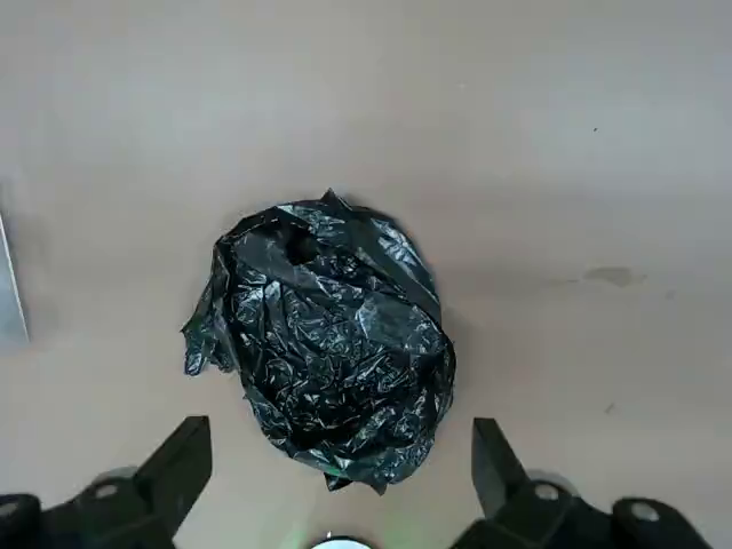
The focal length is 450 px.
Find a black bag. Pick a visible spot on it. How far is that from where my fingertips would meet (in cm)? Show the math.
Where the fingertips would meet: at (344, 424), depth ~ 15.6 cm
Black bag: at (359, 363), depth ~ 61.5 cm
Forward = object depth - fingertip depth = 61.5 - 15.6 = 45.9 cm
Right of the fingertips ~ -0.3 cm
Down from the fingertips ~ 6.3 cm
Straight-line distance = sqrt(forward**2 + right**2 + down**2) = sqrt(45.9**2 + (-0.3)**2 + 6.3**2) = 46.3 cm
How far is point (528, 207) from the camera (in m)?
0.568
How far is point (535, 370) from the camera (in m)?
0.633
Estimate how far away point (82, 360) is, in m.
0.624
